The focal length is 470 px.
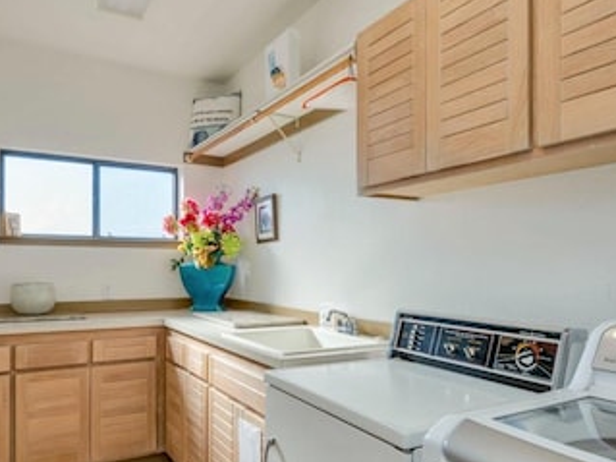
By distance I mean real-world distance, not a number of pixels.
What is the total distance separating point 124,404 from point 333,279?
1516 mm

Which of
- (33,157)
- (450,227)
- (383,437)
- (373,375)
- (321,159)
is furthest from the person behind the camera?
(33,157)

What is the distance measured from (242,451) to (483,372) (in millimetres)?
1002

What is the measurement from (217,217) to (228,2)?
4.11ft

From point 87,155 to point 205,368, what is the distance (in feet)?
6.37

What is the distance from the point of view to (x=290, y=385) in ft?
4.28

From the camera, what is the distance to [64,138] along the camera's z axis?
3.26 m

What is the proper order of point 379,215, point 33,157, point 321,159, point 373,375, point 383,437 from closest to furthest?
1. point 383,437
2. point 373,375
3. point 379,215
4. point 321,159
5. point 33,157

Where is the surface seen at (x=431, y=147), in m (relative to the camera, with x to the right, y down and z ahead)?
(0.37, -0.24, 1.45)

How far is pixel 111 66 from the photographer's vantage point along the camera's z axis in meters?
3.45

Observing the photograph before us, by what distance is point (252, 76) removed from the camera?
340cm

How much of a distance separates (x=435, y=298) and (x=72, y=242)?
260 centimetres

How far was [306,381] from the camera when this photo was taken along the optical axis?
1.31 metres

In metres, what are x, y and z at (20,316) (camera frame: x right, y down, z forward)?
(-1.87, 0.56, 2.97)

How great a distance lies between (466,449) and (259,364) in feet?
3.45

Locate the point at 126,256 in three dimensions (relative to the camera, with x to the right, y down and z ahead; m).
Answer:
(-1.35, 0.20, 3.42)

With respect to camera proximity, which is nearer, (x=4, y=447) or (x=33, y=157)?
(x=4, y=447)

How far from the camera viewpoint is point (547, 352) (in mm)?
1254

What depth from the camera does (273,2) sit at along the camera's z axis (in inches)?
106

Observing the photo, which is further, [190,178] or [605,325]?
[190,178]

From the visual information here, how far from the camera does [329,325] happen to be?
230 centimetres

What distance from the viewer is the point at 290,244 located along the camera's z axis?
2.80 m

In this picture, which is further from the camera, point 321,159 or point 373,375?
point 321,159
